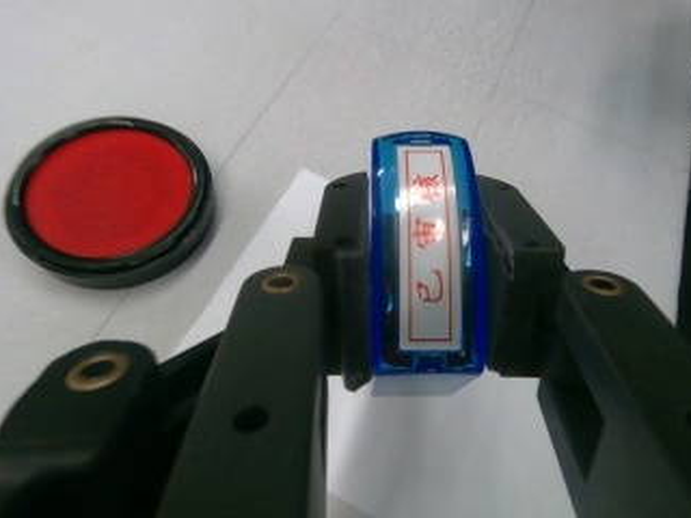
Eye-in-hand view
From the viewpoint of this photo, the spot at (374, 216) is 3.8 inches away.
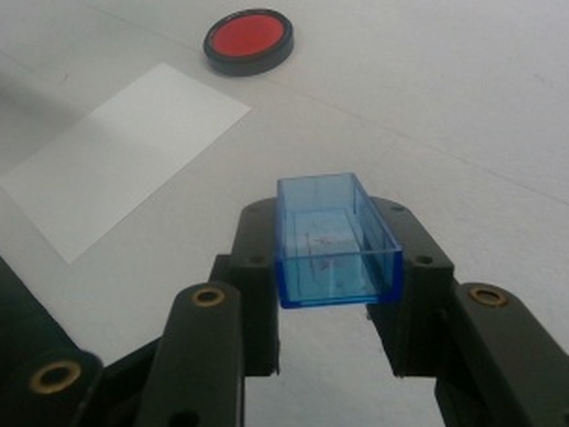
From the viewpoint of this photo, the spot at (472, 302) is 2.7 inches away.
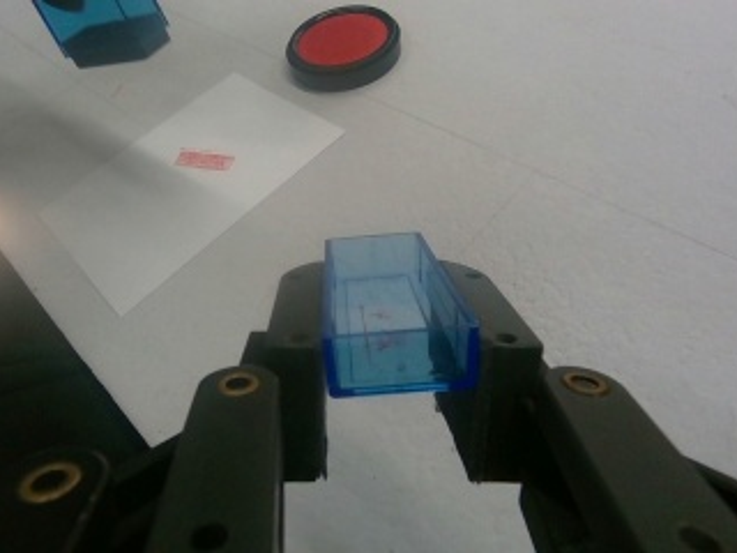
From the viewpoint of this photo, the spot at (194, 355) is 8.2 inches away.
